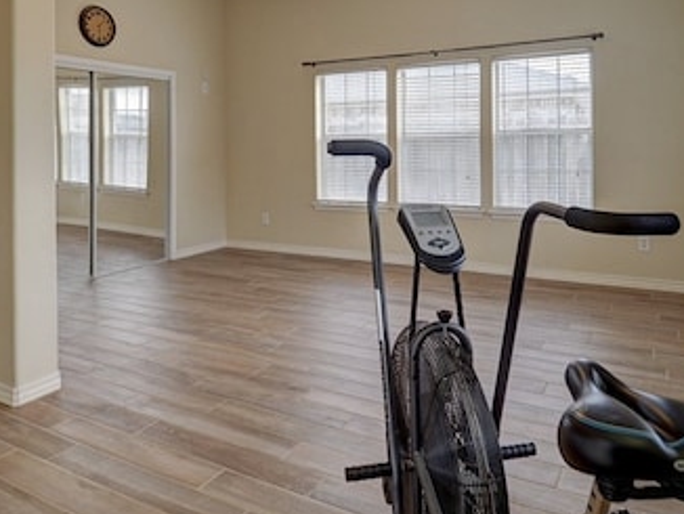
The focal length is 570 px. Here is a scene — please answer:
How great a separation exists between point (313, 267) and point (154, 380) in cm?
285

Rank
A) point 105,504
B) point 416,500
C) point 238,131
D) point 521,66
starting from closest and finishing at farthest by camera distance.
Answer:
point 416,500
point 105,504
point 521,66
point 238,131

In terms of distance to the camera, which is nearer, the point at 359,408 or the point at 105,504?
the point at 105,504

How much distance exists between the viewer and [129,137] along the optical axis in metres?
6.04

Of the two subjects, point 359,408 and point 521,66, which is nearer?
point 359,408

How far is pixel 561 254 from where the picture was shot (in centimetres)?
502

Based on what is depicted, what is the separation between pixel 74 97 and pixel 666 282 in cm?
544

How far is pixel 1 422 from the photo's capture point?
103 inches

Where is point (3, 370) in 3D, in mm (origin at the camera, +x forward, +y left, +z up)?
(2766, 1564, -492)

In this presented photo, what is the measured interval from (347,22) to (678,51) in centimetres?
307

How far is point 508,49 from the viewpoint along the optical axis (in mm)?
4902

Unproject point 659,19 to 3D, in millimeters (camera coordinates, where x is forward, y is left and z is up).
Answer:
(4278, -2535, 1901)

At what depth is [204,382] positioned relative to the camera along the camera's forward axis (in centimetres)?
301

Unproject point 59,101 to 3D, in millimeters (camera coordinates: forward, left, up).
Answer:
(5267, 2696, 1505)

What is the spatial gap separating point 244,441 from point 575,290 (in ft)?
10.7

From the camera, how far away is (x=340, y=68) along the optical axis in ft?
19.0

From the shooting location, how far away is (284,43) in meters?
6.06

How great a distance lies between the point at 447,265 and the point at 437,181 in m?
4.37

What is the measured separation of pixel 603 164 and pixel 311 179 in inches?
115

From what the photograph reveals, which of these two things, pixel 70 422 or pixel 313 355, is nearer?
pixel 70 422

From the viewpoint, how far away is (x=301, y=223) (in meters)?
6.37

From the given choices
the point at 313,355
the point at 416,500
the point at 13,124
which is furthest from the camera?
the point at 313,355

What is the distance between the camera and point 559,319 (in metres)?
3.96
